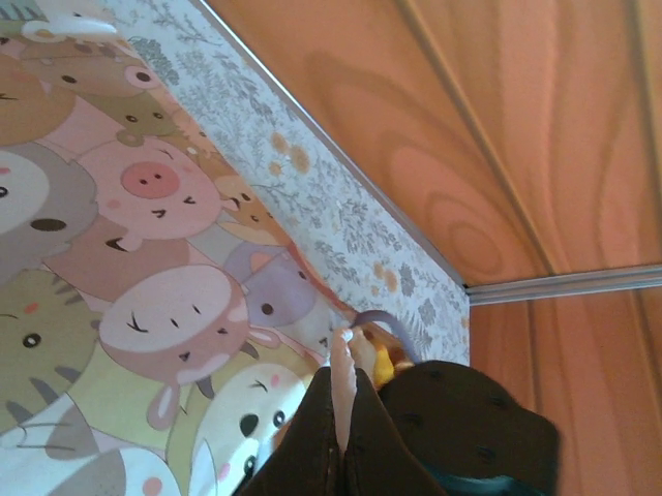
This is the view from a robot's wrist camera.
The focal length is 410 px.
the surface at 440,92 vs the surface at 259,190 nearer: the surface at 259,190
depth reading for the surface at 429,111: 57.8 cm
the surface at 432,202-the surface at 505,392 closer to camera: the surface at 505,392
